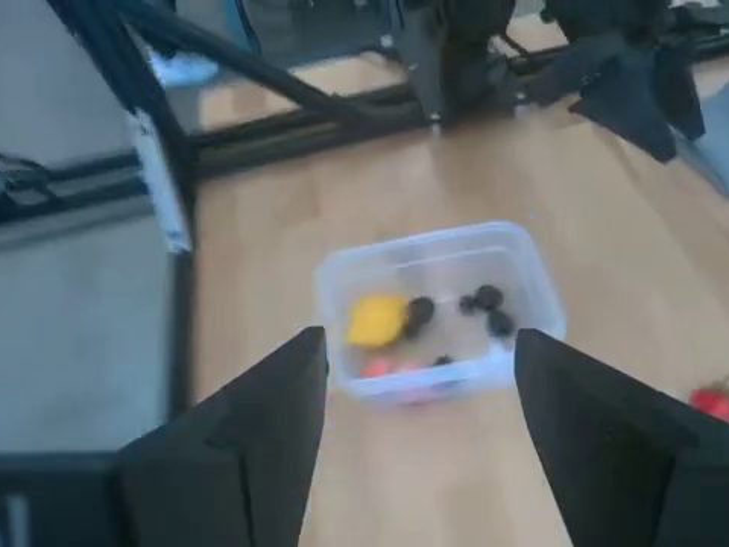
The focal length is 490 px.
Prompt: If the gripper moved sideways into the strawberry seen at (716,400), which side of the gripper, left or right, would trail behind the contact, as the camera sees it? Format: JSON
Response: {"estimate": "left"}

Prompt: Suppose the image is mirrored so that its left and right trade places. Is the strawberry seen at (716,400) then on the left or right side? Format: JSON
Response: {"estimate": "left"}

